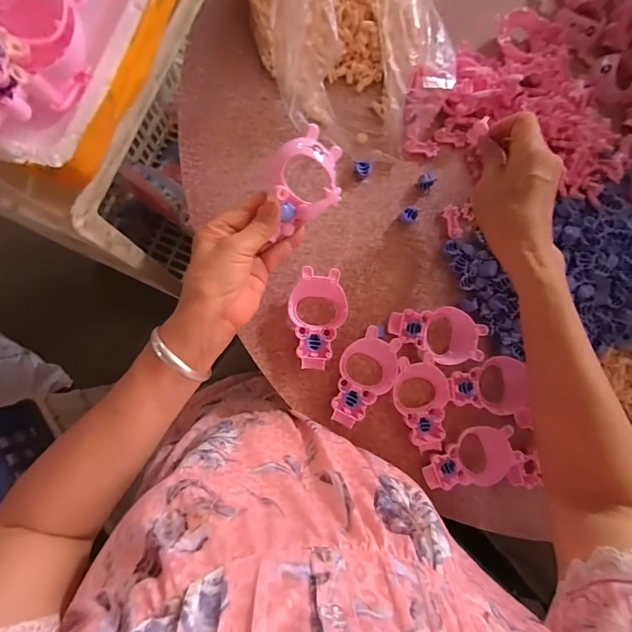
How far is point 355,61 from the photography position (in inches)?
16.23

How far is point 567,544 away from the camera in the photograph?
29.7cm

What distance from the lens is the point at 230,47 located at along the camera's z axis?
40.2 cm

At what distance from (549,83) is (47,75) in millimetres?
502

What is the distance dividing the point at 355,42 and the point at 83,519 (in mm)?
536

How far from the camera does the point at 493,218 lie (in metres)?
0.313

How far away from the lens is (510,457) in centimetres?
38.1

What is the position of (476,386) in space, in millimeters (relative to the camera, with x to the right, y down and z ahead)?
(178, 78, 397)

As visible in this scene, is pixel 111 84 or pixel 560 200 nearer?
pixel 111 84

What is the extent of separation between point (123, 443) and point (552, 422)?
35.7 cm

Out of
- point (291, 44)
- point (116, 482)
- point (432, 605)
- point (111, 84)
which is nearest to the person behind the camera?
point (432, 605)

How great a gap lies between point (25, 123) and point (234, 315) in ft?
0.630

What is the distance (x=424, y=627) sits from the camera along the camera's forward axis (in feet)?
0.590

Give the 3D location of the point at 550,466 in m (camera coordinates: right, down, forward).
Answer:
(0.207, 0.133, 0.317)

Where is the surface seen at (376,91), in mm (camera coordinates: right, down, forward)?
(72, -265, 424)

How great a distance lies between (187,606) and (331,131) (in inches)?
16.87

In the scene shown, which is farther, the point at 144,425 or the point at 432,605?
the point at 144,425

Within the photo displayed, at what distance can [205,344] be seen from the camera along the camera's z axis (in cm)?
28.7

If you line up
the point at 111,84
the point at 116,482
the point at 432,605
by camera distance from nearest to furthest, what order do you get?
1. the point at 432,605
2. the point at 111,84
3. the point at 116,482

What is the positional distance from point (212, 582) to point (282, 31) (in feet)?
1.532

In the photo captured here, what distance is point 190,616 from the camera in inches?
6.70

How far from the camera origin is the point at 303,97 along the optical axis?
1.297 ft

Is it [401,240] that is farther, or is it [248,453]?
[401,240]
